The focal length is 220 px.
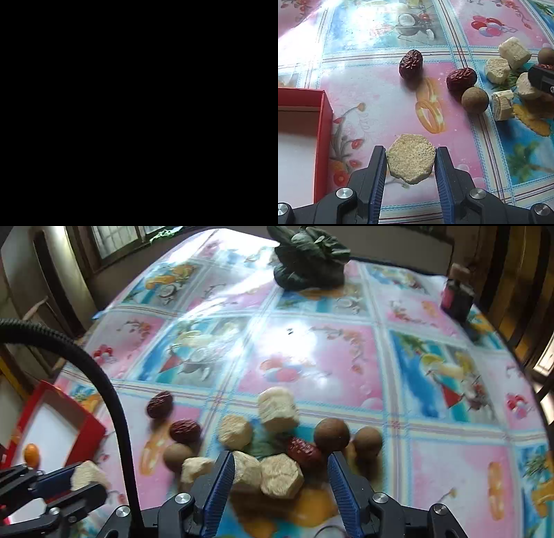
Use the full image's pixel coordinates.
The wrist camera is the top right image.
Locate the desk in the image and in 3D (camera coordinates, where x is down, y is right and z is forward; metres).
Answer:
(376, 21), at (-0.103, -0.044, 0.226)

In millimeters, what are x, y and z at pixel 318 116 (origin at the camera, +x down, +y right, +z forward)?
(4, -78, 161)

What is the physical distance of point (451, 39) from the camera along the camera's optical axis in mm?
220

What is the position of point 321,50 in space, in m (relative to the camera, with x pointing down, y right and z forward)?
(-0.063, -0.097, 0.201)

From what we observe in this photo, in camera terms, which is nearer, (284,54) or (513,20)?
(284,54)

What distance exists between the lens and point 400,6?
244 millimetres

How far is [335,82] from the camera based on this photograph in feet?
0.60

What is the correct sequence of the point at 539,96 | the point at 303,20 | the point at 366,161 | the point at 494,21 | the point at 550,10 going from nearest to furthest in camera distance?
the point at 366,161
the point at 539,96
the point at 303,20
the point at 494,21
the point at 550,10

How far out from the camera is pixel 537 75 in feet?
0.52

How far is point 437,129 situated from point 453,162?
1.13 inches

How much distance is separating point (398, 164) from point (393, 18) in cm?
18.2

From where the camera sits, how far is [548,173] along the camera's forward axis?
0.16 metres

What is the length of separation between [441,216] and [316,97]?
0.12 meters

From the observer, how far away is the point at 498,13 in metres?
0.26

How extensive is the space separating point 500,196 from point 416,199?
0.06 meters

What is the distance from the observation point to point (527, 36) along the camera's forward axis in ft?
0.79

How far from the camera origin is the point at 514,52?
0.633 feet
